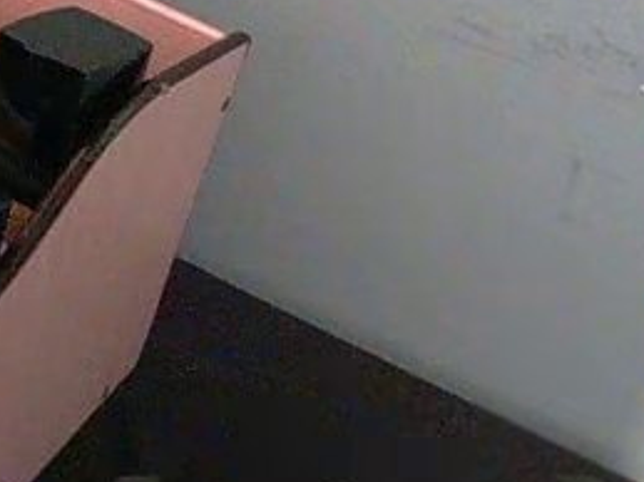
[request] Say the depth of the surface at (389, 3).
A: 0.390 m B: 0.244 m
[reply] A
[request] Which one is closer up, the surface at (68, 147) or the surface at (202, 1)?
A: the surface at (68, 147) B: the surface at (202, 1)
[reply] A
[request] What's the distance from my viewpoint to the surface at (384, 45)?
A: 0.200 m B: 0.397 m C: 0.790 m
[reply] B
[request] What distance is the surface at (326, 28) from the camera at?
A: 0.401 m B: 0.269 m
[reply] A
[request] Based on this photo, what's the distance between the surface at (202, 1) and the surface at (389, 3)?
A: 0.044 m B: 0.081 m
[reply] B
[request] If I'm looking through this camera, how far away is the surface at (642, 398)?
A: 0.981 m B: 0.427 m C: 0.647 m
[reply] B
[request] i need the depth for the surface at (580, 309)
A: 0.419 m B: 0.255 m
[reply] A
